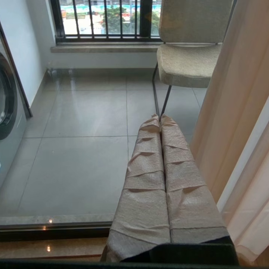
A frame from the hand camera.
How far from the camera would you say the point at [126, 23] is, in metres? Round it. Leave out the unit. 1.9
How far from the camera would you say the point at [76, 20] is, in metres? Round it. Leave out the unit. 1.9
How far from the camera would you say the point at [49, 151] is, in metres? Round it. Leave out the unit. 1.5
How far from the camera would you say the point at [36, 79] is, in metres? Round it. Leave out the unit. 1.8
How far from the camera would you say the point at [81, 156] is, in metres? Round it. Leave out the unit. 1.5
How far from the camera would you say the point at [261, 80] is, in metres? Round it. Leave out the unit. 0.4
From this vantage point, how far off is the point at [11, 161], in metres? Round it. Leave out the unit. 1.4
